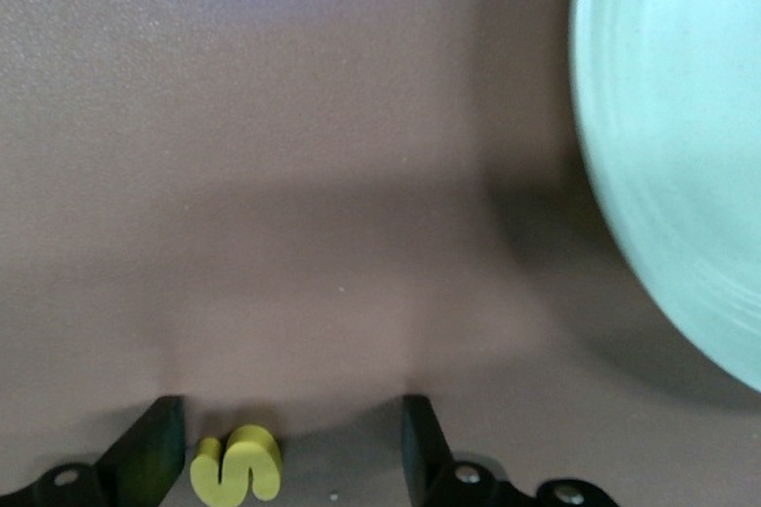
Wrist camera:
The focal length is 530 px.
The photo places the small yellow letter @ (252, 460) at a depth of fourteen centimetres.
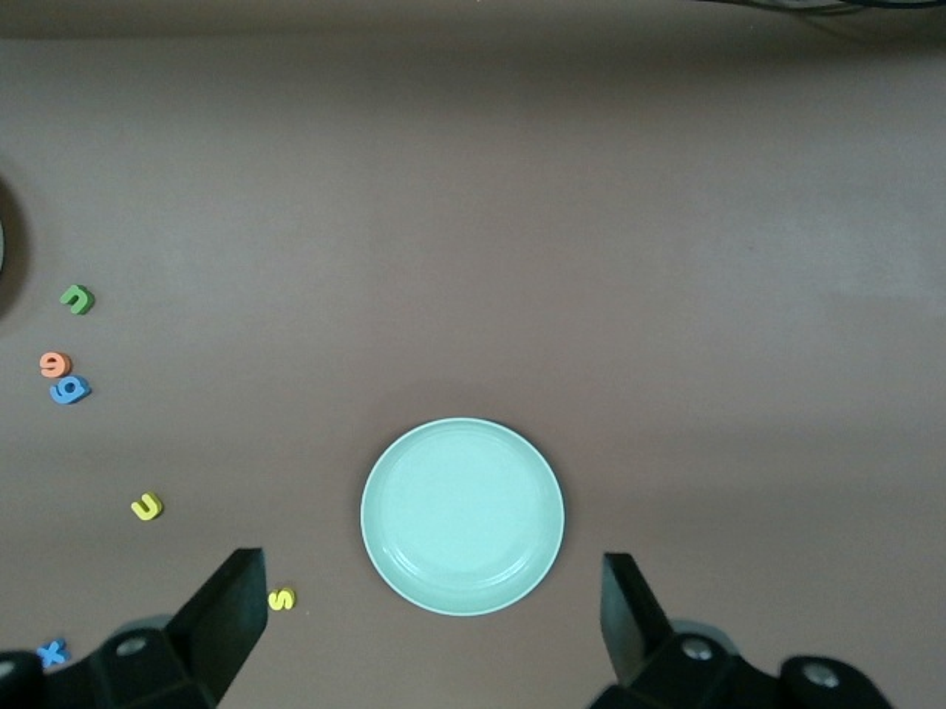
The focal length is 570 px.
The photo places the blue plate @ (461, 501) at a depth of fifty-seven centimetres.
